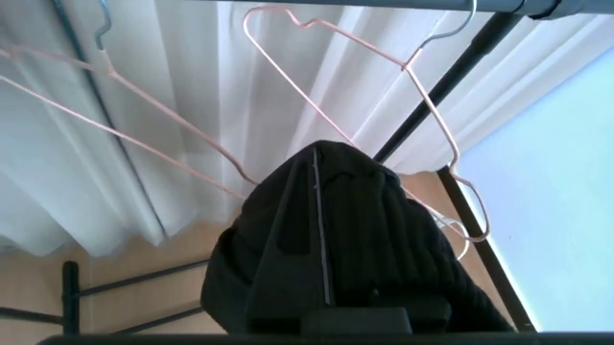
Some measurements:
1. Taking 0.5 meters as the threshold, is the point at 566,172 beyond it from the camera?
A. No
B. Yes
B. Yes
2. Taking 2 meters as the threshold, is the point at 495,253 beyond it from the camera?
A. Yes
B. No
B. No
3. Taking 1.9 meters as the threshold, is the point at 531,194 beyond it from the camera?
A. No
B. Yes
A. No
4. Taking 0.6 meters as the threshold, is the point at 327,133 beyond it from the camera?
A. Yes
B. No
A. Yes
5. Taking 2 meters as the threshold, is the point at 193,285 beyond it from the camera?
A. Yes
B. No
B. No
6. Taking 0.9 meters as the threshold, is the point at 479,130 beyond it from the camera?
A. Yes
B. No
A. Yes
